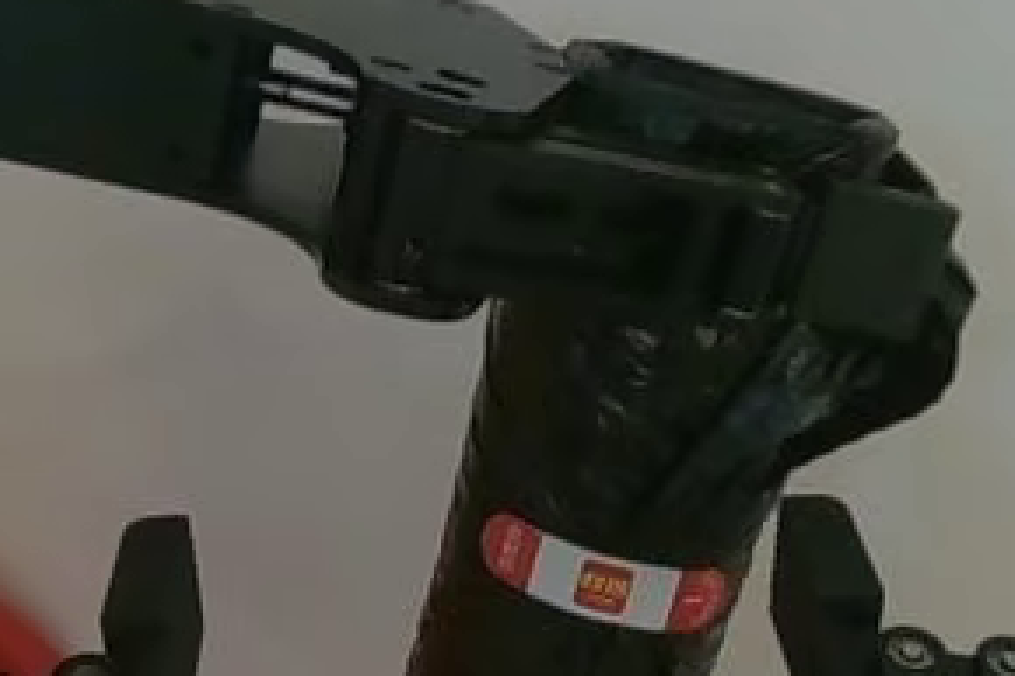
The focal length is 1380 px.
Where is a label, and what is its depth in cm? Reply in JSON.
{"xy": [600, 586], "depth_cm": 19.0}
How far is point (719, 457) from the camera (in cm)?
18.2
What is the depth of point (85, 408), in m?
0.398
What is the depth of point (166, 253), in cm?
37.9
